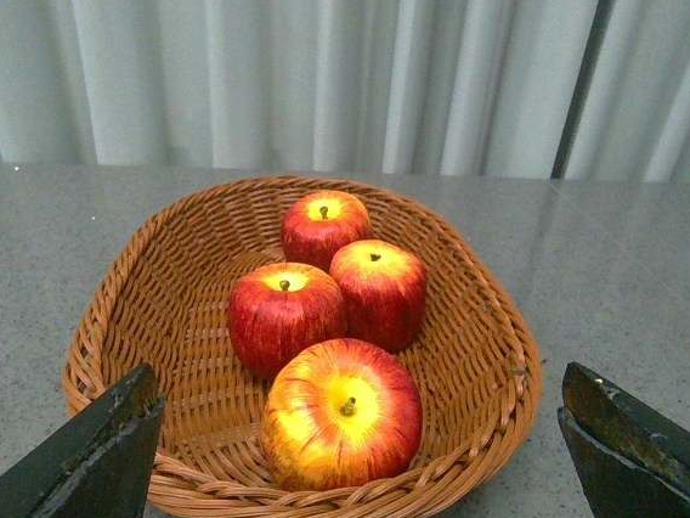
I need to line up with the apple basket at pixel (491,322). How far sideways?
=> 9.5 centimeters to the right
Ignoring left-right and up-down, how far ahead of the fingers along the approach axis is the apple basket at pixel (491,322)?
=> 14.5 centimeters
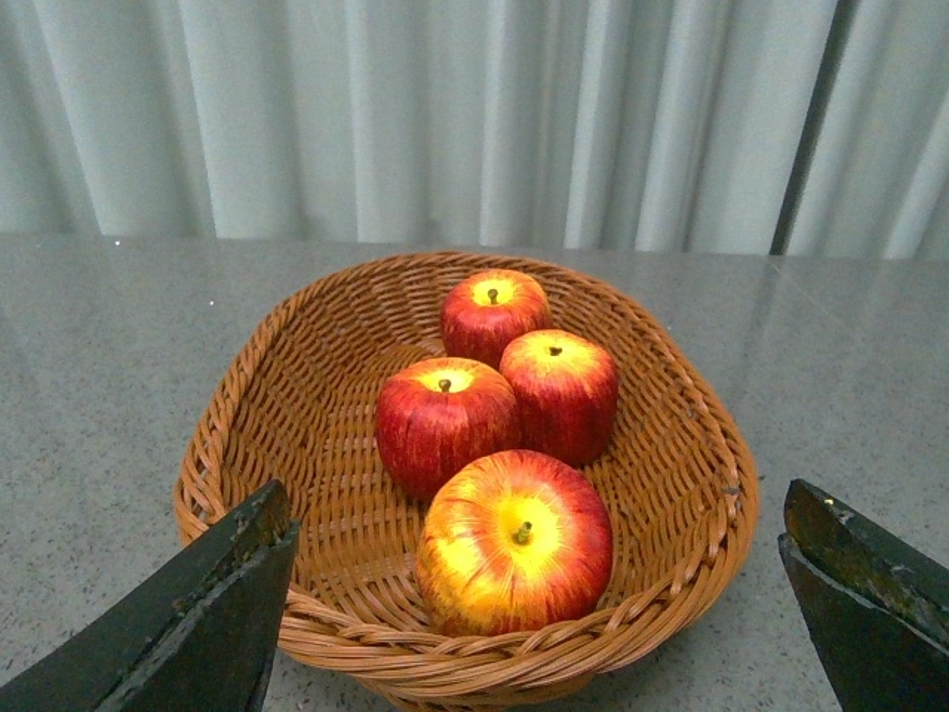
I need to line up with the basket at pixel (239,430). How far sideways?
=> 11.6 centimeters to the left
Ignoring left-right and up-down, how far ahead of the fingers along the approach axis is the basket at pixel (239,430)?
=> 14.2 centimeters
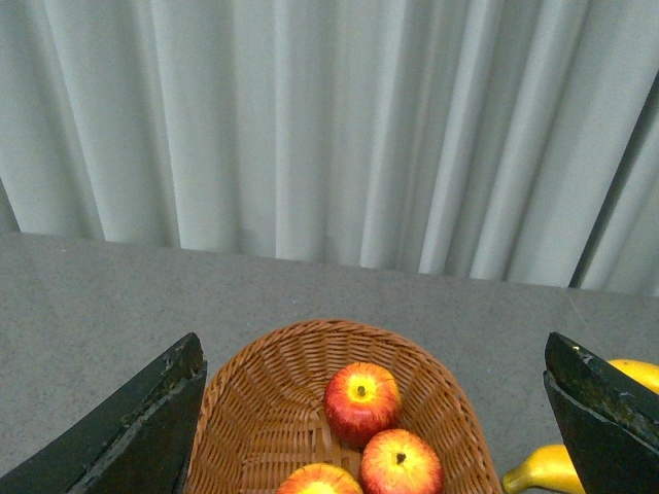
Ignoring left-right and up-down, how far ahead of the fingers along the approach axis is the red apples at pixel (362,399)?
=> 16.5 centimeters
